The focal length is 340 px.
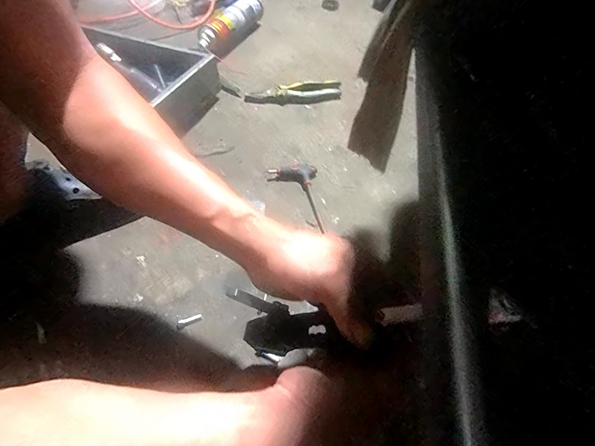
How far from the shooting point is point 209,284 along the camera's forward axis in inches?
16.63

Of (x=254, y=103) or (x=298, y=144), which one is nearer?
(x=298, y=144)

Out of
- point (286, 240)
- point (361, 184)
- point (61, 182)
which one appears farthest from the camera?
point (361, 184)

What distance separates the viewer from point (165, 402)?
0.215 meters

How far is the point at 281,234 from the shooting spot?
0.263 metres

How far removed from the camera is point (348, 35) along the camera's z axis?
2.896 ft

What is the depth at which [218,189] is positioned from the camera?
27.3cm

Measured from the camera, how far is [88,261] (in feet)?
1.417

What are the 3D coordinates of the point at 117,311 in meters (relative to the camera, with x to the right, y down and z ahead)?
(-0.216, 0.106, 0.395)

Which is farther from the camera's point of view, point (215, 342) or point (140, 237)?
point (140, 237)

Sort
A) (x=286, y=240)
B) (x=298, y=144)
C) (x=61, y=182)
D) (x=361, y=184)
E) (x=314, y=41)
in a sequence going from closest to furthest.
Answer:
(x=286, y=240), (x=61, y=182), (x=361, y=184), (x=298, y=144), (x=314, y=41)

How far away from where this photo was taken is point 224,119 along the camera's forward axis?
0.650 meters

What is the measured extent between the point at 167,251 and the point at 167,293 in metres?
0.063

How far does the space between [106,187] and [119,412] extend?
0.174 meters

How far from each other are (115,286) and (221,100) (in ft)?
1.411

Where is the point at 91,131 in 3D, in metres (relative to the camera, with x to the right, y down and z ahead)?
(-0.161, -0.072, 0.258)

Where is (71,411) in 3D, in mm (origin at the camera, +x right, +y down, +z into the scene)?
(-132, 110, 191)

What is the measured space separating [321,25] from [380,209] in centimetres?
66.1

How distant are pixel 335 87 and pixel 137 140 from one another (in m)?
0.528

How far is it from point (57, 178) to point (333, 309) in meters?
0.395

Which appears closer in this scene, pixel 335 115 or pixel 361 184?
pixel 361 184

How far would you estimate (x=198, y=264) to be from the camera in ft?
1.440

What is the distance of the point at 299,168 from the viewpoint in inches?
21.63
